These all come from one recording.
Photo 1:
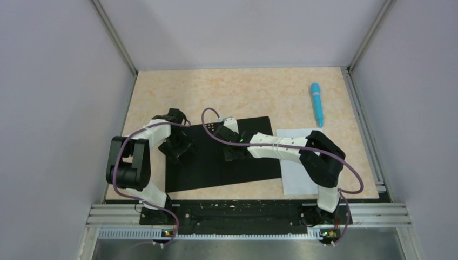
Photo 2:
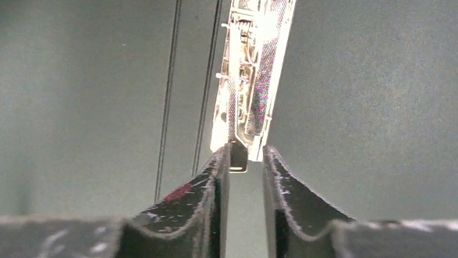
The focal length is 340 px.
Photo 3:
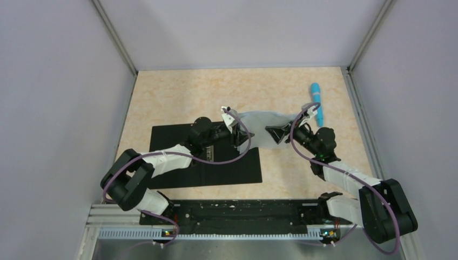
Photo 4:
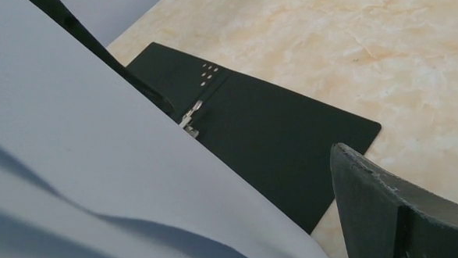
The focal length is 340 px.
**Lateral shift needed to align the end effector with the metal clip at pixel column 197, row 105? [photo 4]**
My estimate is 78mm to the left.

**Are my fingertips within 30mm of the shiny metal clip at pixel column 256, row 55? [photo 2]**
No

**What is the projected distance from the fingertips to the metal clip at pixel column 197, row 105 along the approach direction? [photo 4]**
224mm from the fingertips.

